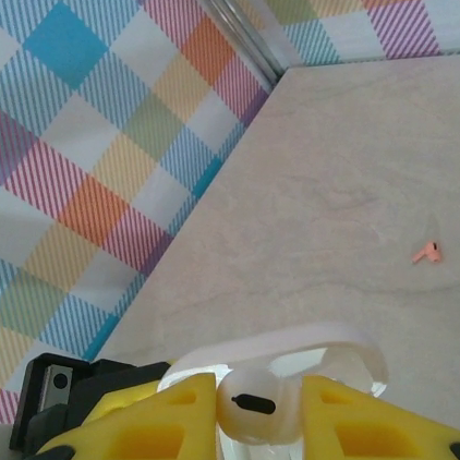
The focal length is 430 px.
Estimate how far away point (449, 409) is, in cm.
35.8
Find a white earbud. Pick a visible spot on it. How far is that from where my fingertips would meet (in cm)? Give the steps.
Where the fingertips would meet: pixel (260, 399), depth ≈ 9.3 cm
White earbud: pixel (250, 404), depth ≈ 8.8 cm
Ahead = object depth - fingertip depth = 8.8 - 9.3 = -0.5 cm
Right of the fingertips ≈ -0.2 cm
Down from the fingertips ≈ -0.1 cm
Distance = √(ahead² + right² + down²) = √((-0.5)² + (-0.2)² + (-0.1)²) = 0.5 cm
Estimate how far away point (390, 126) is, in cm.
56.9
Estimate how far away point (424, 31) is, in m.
0.584
